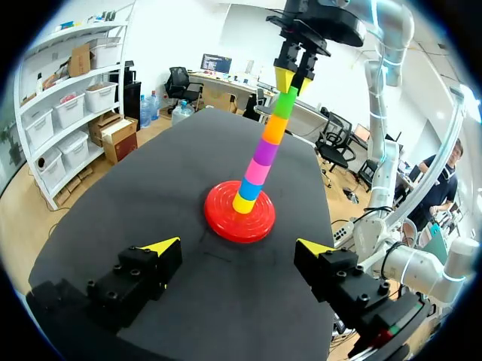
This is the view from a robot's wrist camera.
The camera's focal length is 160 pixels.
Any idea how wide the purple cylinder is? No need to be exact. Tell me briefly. 34 mm, roughly.
